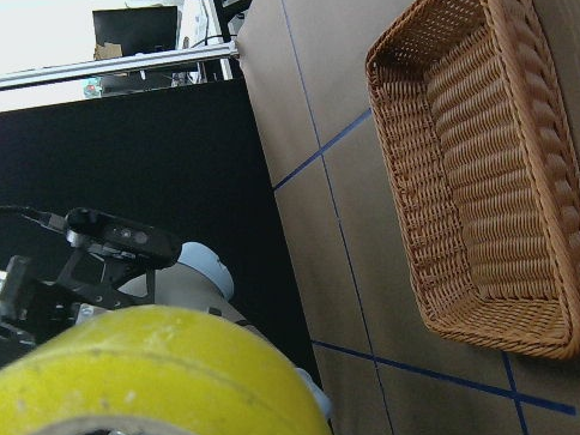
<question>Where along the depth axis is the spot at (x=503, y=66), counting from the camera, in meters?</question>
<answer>0.451m</answer>
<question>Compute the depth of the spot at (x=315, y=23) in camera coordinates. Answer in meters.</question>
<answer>0.947m</answer>
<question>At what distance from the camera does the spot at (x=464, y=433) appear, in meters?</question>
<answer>0.769m</answer>
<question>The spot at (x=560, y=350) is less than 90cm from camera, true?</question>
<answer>yep</answer>
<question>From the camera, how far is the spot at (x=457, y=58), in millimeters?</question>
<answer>592mm</answer>
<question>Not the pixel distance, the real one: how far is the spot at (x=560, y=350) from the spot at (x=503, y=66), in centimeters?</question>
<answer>23.6cm</answer>
